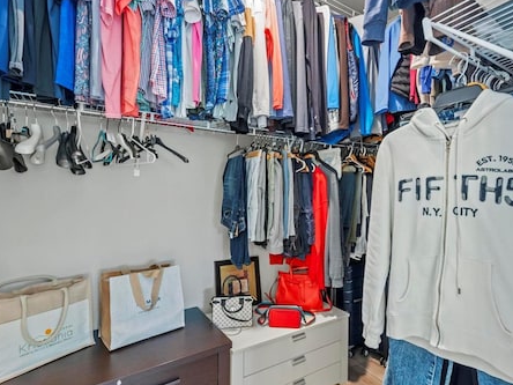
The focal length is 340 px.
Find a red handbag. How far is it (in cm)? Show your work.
Position in the image: (283, 316)
Opposite edges: (255, 311), (314, 319)
Size in the image = sqrt((314 - 255)**2 + (319 - 311)**2) = 60 px
Actual size ~ 27.0 cm
Distance = focal length * actual size / size in the image = 340 * 27.0 / 60 = 153.0 cm
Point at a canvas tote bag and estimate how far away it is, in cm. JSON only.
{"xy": [31, 325], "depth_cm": 109.1}
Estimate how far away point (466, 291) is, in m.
0.76
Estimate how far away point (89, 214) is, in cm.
138.1
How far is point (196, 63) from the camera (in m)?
1.22
